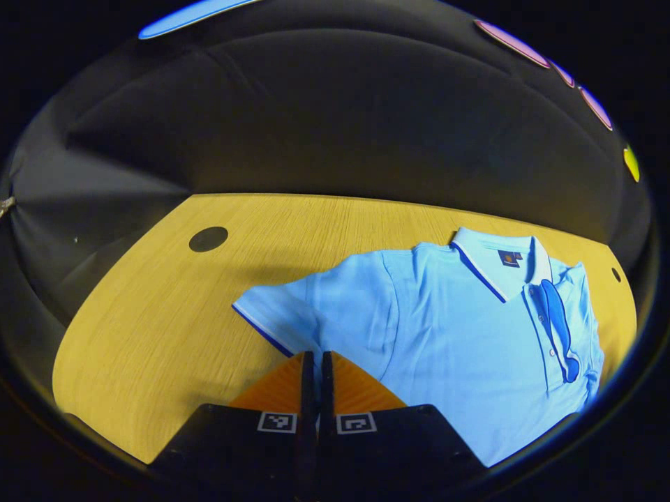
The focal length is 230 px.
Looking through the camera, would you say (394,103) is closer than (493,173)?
Yes

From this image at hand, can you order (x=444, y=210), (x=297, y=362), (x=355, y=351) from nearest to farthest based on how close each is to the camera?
1. (x=297, y=362)
2. (x=355, y=351)
3. (x=444, y=210)

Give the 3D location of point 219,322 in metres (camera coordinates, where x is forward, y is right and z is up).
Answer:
(0.163, -0.097, -0.068)

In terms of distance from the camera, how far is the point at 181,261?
0.719 ft

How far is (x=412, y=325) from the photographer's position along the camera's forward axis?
6.58 inches

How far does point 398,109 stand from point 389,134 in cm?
3.8

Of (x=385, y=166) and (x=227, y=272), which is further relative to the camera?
(x=385, y=166)

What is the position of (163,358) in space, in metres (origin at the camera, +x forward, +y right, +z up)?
(0.125, -0.142, -0.102)

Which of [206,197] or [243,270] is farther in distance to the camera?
[206,197]

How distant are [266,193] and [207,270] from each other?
17.1 centimetres

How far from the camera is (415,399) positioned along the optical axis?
0.363ft

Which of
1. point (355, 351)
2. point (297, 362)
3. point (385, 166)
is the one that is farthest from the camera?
point (385, 166)

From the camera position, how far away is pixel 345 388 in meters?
0.088

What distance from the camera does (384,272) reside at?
213mm

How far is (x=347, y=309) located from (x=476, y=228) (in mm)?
237

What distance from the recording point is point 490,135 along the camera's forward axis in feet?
0.571

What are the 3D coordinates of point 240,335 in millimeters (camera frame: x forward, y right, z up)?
(158, -75, -76)

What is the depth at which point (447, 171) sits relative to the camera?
24.0 centimetres

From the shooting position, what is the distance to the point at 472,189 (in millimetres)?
257

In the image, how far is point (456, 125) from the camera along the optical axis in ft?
0.585

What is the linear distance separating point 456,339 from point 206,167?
381 millimetres

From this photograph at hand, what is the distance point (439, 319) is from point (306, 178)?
0.246 metres

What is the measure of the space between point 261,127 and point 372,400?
0.290 metres
